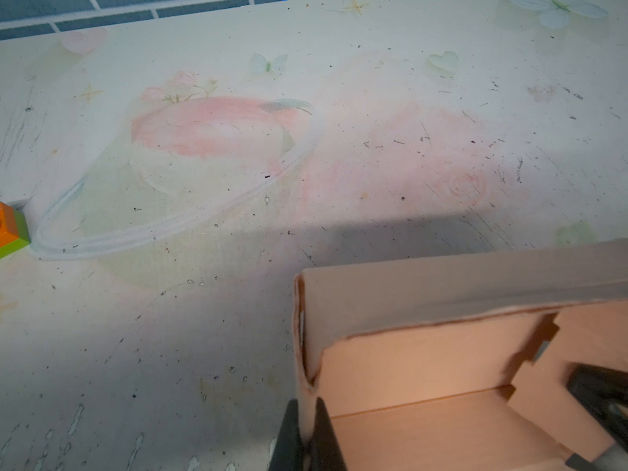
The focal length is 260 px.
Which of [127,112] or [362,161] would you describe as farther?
[127,112]

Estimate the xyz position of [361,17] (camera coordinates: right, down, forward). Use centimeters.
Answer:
(5.9, -25.5, 35.7)

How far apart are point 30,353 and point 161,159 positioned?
17.3 cm

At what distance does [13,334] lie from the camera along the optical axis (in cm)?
18.0

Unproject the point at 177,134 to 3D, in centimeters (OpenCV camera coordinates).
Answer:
(-13.7, -9.4, 26.7)

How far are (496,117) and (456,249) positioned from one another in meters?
0.154

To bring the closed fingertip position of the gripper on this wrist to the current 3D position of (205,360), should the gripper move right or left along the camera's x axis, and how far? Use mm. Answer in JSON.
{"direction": "left", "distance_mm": 71}

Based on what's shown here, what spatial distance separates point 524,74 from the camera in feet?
1.018

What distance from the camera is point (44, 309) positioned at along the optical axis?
0.618ft

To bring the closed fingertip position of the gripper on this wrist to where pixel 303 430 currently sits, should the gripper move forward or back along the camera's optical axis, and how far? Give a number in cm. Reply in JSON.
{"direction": "back", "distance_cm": 2.0}

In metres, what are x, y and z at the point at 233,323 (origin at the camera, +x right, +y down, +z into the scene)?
(-0.059, 0.060, 0.187)

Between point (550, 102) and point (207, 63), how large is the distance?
1.212ft

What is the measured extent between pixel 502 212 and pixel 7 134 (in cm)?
47.9

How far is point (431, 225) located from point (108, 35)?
0.431 meters

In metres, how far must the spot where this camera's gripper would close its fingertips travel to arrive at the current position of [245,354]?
0.100

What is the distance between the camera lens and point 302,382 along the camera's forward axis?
0.077m

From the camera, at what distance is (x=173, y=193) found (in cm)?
23.5

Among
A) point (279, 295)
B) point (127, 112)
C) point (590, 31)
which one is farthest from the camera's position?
point (590, 31)

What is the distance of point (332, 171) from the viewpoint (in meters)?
0.248

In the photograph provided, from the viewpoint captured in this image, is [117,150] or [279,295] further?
[117,150]

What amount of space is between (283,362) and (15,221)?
245mm

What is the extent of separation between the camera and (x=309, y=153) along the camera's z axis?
25.8cm

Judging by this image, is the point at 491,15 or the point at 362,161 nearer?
the point at 362,161

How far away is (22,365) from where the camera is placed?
17.1 cm

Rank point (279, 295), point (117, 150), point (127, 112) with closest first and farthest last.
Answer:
point (279, 295), point (117, 150), point (127, 112)

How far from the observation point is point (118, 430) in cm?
15.6

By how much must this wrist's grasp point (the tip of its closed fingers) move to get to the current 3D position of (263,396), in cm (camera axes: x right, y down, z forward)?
(-2.9, 4.1, 7.6)
